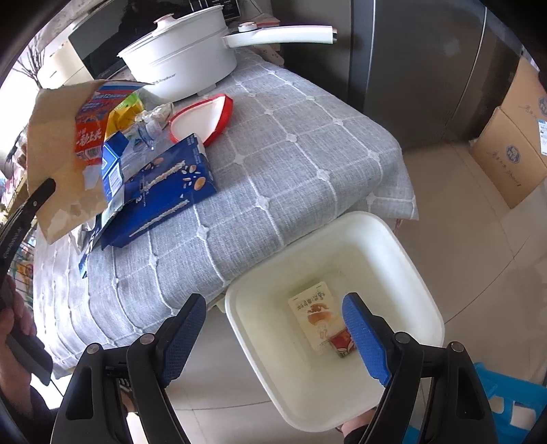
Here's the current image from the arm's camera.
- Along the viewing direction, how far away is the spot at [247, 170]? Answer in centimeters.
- 23.3 centimeters
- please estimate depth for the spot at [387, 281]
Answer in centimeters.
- 27.8 centimeters
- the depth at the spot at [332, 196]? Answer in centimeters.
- 20.8 centimeters
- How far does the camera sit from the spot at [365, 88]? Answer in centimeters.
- 32.5 centimeters
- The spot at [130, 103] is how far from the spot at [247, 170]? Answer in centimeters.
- 32.8 centimeters
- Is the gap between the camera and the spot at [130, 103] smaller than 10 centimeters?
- no
